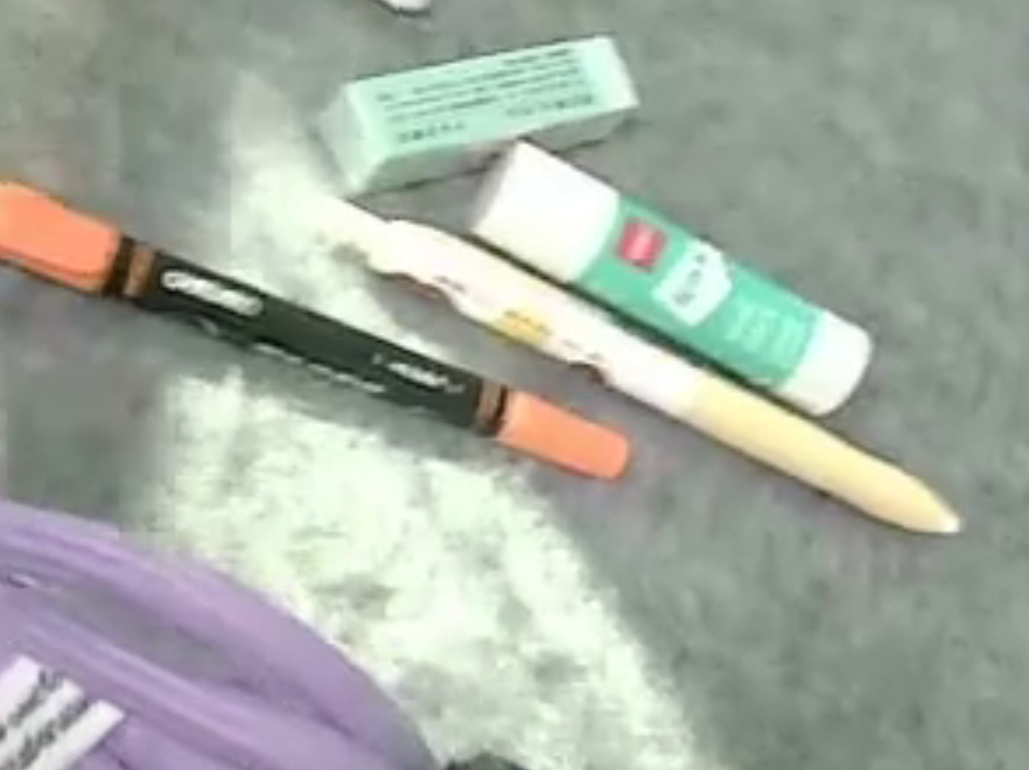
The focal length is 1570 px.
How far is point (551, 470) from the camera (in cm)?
29.8
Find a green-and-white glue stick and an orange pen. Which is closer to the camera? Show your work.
Green-and-white glue stick: pixel (568, 225), depth ≈ 29.3 cm
Orange pen: pixel (15, 225), depth ≈ 25.3 cm
Depths: 25.3 < 29.3
Answer: orange pen
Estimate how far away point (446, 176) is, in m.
0.304
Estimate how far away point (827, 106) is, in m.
0.351
